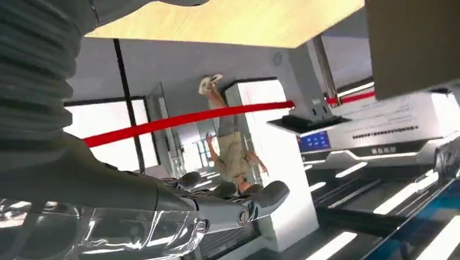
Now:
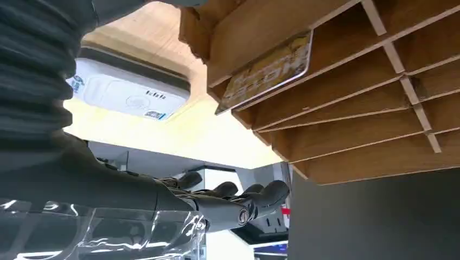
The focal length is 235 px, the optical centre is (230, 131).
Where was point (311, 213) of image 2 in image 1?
[398, 21]
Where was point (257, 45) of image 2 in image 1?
out of view
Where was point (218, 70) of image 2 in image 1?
out of view
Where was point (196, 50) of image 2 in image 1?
out of view
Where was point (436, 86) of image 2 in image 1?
out of view
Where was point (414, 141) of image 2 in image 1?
out of view
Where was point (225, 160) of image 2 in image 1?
[269, 39]
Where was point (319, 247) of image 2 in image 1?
[415, 49]
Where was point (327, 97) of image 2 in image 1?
out of view
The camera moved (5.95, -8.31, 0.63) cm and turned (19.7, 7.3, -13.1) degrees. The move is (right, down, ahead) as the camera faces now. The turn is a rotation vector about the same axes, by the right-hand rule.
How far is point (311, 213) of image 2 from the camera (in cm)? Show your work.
In image 1: (398, 21)
Lens distortion: small
With the camera's turn undone = (398, 21) rotated by (-19.7, -7.3, 13.1) degrees = (356, 144)
Parallax in y = 144 − 213 = -69 px
Pixels from centre = 144 − 131 = 13 px
Depth = (focal length × move down − pixels from centre × move ahead) ÷ parallax = (235 × (-8.31) − 13 × 0.63) ÷ (-69) = (-1952.85 − 8.19) ÷ (-69) = -1961.04 ÷ (-69) = 28.4 cm
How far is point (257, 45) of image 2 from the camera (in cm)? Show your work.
In image 1: out of view, so can't triangulate
Depth by eye ≈ 13.5 cm
